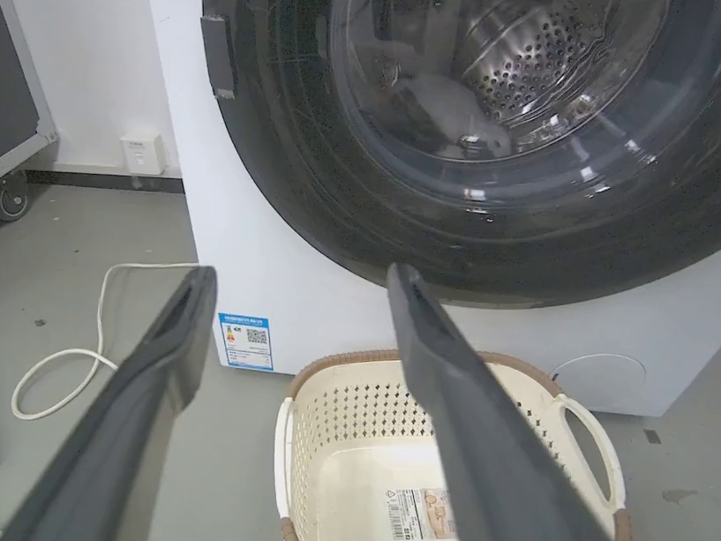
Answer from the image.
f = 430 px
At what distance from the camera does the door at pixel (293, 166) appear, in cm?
38.9 cm from the camera.
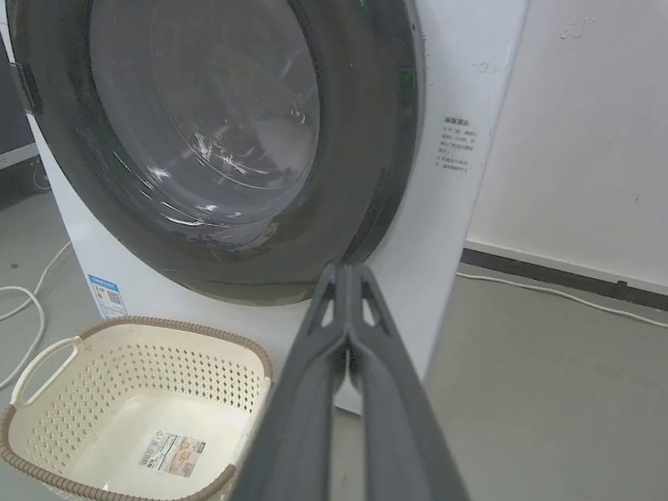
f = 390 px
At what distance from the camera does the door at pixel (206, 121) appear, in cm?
48.2 cm from the camera.
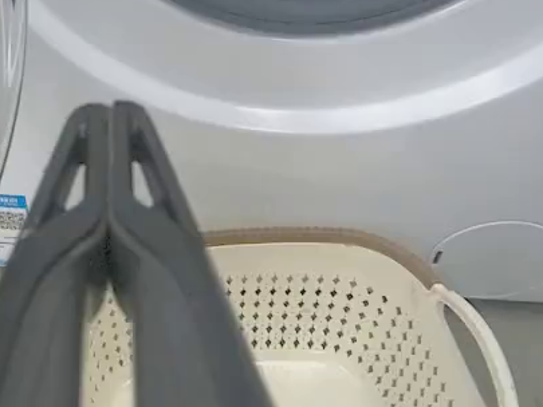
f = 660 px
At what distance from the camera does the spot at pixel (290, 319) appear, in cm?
62.9 cm from the camera.
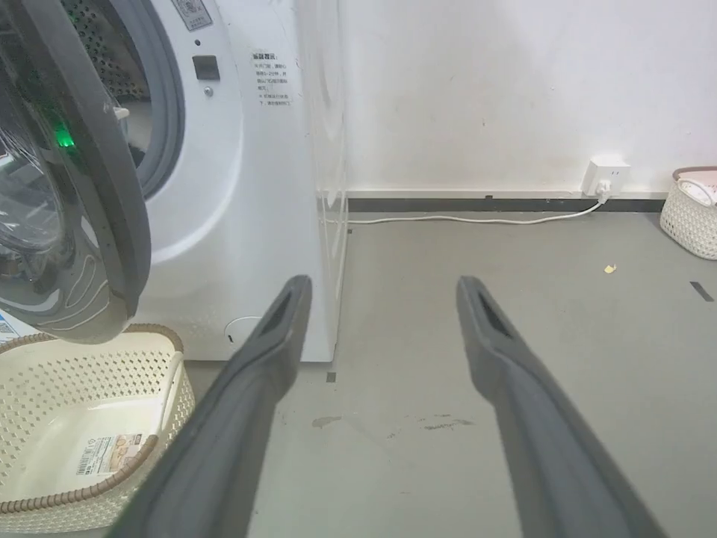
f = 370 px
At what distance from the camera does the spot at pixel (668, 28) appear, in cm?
73.0 cm from the camera.
